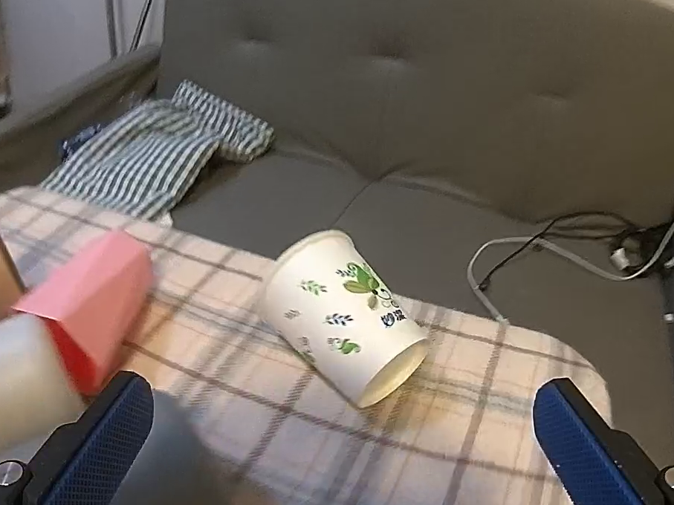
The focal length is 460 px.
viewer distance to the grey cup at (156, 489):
141 mm
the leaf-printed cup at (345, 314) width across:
60 mm
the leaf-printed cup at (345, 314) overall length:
103 mm
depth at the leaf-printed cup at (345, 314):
228 mm
